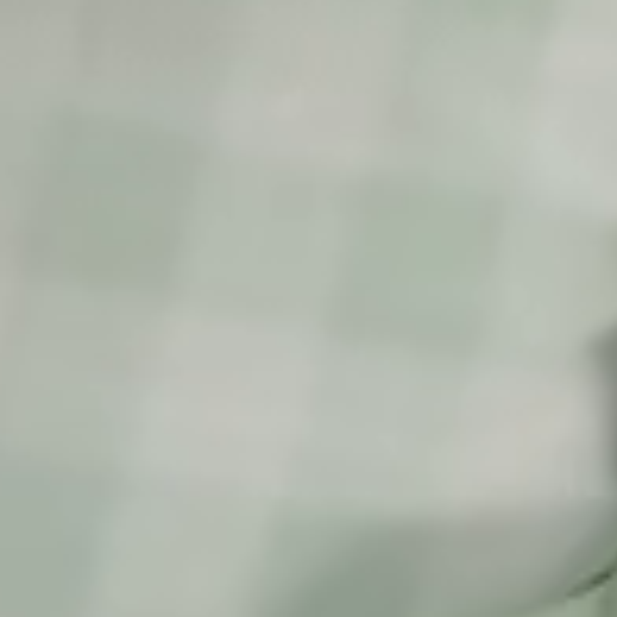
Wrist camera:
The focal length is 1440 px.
How far does the spot at 317,59 lie from the point of view of this shot? Give it in cm. Roughly is fine. Answer in a sentence.

It's about 38 cm away.

For the log: distance between the spot at 582,135 and the spot at 550,317? Give it in cm. Roughly is fine. Answer in a sentence.

I'd say 5 cm.

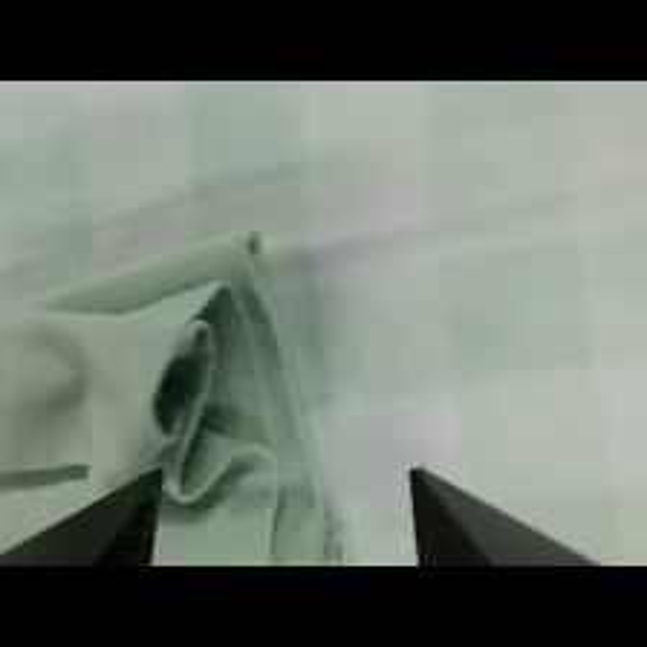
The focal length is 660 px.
How far does the spot at 504,374 lie from the point of view of this shot? Give it in cm. Roughly is fine. Answer in a sentence.

It's about 20 cm away.

For the log: distance between the spot at 457,532 and the spot at 56,486? Give it in cm. Roughly is fine. Answer in a sentence.

I'd say 15 cm.

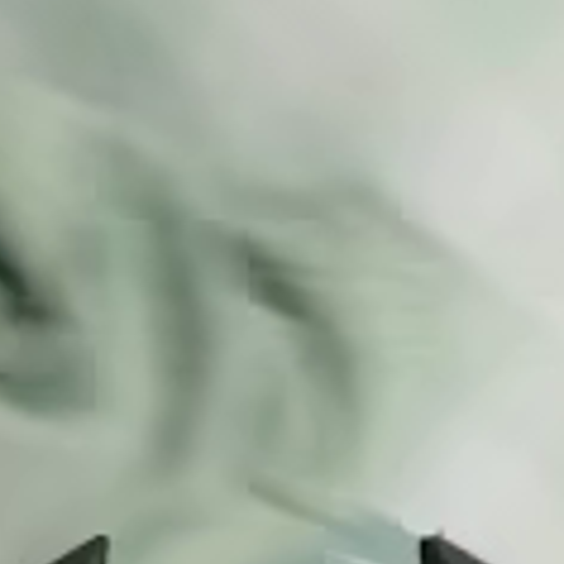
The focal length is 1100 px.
How far does the spot at 399,136 lie from the point of view of this shot? Give it in cm. Roughly is fine. Answer in a sentence.

It's about 34 cm away.

For the log: distance between the spot at 7,418 and the spot at 332,518? Give it in cm. Roughly is fine. Answer in a sentence.

I'd say 11 cm.

